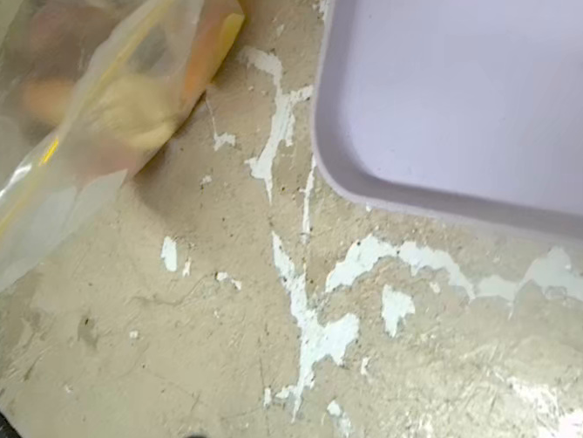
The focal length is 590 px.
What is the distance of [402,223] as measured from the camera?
22.3 centimetres

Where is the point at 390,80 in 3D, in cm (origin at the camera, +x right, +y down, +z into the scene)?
(3.8, -5.0, 22.8)

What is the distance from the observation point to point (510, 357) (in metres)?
0.19

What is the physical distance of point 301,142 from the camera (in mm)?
268

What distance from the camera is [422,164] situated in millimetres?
214

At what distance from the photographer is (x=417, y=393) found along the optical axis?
0.21 m

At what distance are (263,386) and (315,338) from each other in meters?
0.03

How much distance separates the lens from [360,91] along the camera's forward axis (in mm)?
240

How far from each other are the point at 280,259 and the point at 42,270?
0.20m

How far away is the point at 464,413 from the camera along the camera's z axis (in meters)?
0.20

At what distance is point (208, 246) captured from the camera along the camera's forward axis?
309 mm

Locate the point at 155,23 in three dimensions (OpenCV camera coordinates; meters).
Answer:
(-0.053, -0.078, 0.275)

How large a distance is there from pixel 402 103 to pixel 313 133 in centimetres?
3.9

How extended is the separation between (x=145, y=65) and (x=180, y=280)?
0.10 m

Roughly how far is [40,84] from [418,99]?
199 millimetres

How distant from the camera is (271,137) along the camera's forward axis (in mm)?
283

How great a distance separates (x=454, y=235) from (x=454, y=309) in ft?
0.08

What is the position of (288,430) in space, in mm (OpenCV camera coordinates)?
(2, 77, 260)
